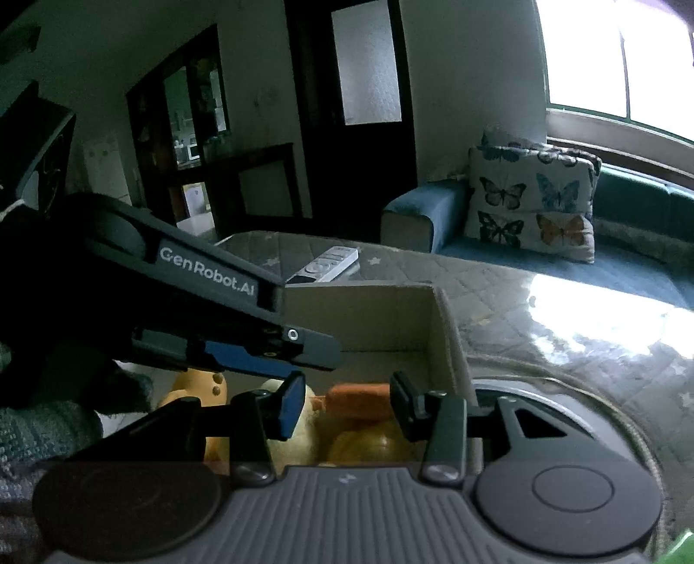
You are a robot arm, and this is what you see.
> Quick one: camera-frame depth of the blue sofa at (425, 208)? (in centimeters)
111.8 cm.
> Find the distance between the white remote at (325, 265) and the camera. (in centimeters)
43.7 cm.
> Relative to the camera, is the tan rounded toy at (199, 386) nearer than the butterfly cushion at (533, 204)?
Yep.
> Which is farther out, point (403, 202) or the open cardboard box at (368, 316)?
Point (403, 202).
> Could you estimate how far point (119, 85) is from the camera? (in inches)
110.7 in.
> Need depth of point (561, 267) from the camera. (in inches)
41.4 in.
